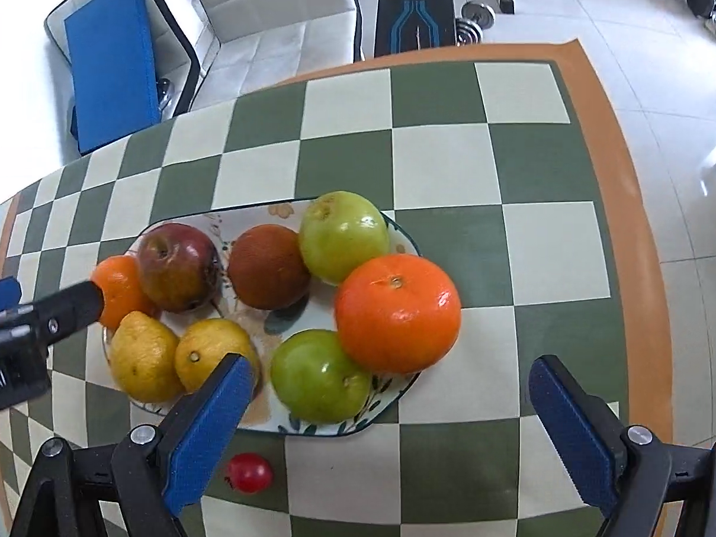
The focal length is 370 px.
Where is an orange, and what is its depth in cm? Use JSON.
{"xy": [398, 313], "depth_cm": 16.6}
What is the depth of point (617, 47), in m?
1.179
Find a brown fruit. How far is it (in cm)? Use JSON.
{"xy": [270, 265], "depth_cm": 20.8}
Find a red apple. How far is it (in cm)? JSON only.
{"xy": [178, 265], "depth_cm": 21.4}
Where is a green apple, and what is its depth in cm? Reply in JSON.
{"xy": [343, 236], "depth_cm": 19.8}
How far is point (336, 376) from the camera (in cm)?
18.3
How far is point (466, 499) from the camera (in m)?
0.199
